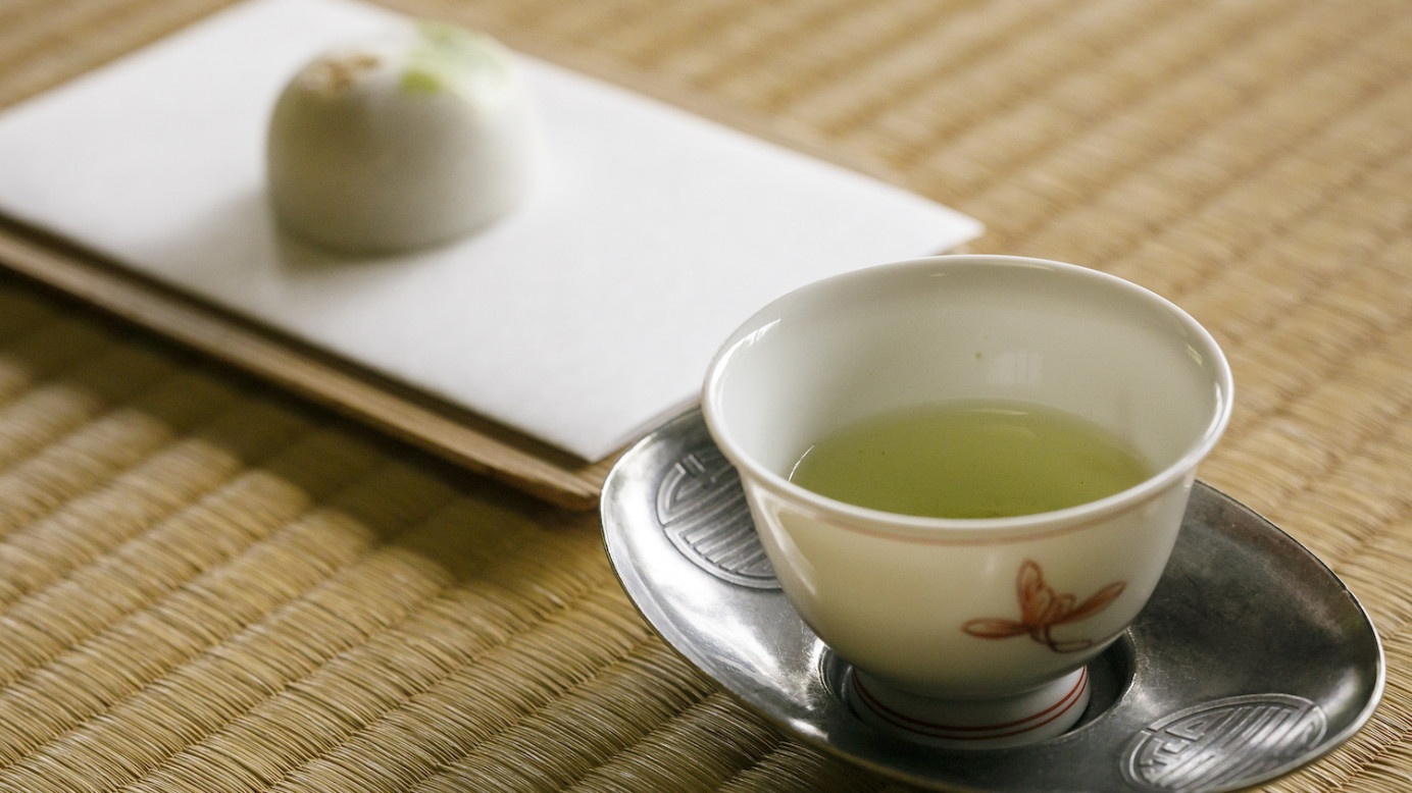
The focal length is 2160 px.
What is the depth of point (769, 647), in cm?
33.9
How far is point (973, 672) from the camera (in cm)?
31.2
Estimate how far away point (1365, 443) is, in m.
0.411
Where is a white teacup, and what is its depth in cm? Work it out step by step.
Position in the image: (969, 577)
Edge pixels: (964, 742), (969, 256)
Apparent size = √((969 − 964)² + (742 − 256)²) = 486 px
Real size ≈ 7.3 cm
Depth = focal length × real size ÷ apparent size = 2160 × 7.3 ÷ 486 = 32.4 cm
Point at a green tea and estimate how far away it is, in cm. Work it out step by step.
Position in the image: (970, 460)
Edge pixels: (795, 463), (1143, 460)
Apparent size = √((1143 − 795)² + (463 − 460)²) = 348 px
Real size ≈ 5.5 cm
Depth = focal length × real size ÷ apparent size = 2160 × 5.5 ÷ 348 = 34.1 cm
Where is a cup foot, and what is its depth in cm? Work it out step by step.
Position in the image: (971, 715)
Edge pixels: (853, 708), (1081, 715)
Apparent size = √((1081 − 853)² + (715 − 708)²) = 228 px
Real size ≈ 3.4 cm
Depth = focal length × real size ÷ apparent size = 2160 × 3.4 ÷ 228 = 32.2 cm
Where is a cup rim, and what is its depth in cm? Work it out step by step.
Position in the image: (971, 525)
Edge pixels: (709, 428), (1230, 415)
Apparent size = √((1230 − 709)² + (428 − 415)²) = 521 px
Real size ≈ 7.2 cm
Depth = focal length × real size ÷ apparent size = 2160 × 7.2 ÷ 521 = 29.9 cm
